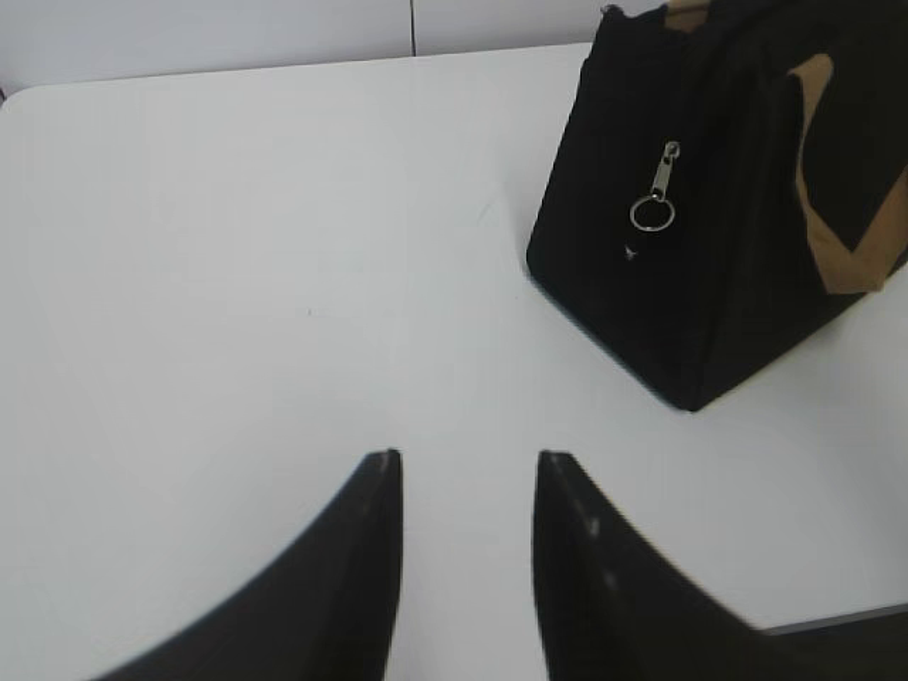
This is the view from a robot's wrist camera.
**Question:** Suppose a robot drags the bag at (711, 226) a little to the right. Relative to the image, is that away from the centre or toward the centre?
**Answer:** away from the centre

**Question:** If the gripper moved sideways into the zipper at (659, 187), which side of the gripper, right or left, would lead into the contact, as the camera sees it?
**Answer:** right

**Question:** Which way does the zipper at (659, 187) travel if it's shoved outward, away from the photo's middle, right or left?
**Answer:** right

